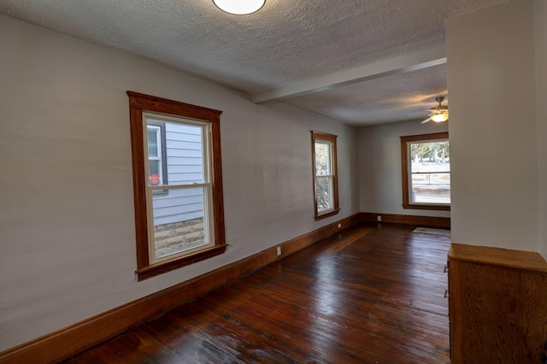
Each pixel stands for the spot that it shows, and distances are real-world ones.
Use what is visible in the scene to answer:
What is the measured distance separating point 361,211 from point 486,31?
18.9 ft

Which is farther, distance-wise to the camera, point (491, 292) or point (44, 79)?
point (44, 79)

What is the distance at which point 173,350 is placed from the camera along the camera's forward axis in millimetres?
2123

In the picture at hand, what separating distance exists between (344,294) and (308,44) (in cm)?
267

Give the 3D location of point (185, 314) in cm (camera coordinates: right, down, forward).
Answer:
(-90, 136, 269)

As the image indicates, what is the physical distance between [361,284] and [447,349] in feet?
4.06

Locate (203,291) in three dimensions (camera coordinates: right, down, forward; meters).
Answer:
(-0.83, 1.31, 3.10)

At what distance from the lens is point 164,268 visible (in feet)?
9.00

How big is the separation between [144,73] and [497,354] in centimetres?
363

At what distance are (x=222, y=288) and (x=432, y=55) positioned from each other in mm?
3428

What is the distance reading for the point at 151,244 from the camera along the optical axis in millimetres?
2691

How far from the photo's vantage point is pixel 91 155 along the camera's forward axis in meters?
2.27

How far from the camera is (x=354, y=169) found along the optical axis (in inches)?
277

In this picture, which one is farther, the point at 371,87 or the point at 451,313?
the point at 371,87

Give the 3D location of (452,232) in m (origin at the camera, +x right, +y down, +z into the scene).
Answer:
(1.38, 0.39, 2.01)

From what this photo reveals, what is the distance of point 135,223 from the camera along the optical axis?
2.54 meters

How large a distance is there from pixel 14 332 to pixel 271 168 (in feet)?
10.7

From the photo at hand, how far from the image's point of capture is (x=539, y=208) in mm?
1688

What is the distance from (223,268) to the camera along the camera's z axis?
337cm

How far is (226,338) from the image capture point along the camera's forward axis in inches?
88.8

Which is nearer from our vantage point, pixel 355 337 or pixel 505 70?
pixel 505 70

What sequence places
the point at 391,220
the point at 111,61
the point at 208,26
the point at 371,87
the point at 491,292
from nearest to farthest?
the point at 491,292 < the point at 208,26 < the point at 111,61 < the point at 371,87 < the point at 391,220

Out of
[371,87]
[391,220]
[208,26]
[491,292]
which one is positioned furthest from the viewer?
[391,220]
